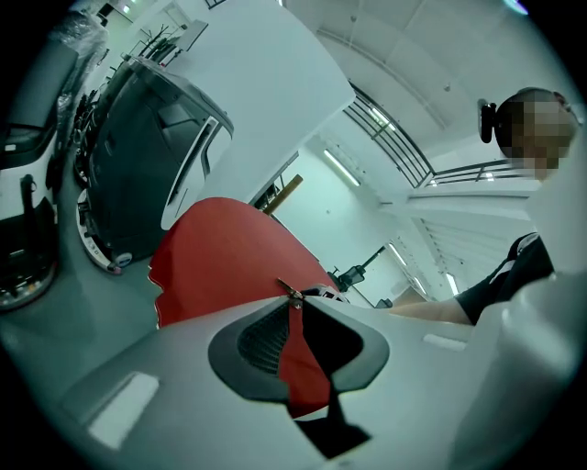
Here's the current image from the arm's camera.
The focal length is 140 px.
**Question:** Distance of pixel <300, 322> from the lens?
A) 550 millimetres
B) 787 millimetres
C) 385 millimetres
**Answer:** C

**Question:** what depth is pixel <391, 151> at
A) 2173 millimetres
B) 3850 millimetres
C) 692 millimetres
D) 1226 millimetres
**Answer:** A

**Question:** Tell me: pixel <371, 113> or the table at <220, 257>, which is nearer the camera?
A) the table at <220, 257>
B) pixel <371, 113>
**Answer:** A

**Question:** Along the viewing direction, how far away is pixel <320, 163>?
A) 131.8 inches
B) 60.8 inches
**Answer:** A

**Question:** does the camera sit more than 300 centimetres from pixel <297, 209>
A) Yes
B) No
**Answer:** A

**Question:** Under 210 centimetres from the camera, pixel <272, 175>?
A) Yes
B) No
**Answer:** A

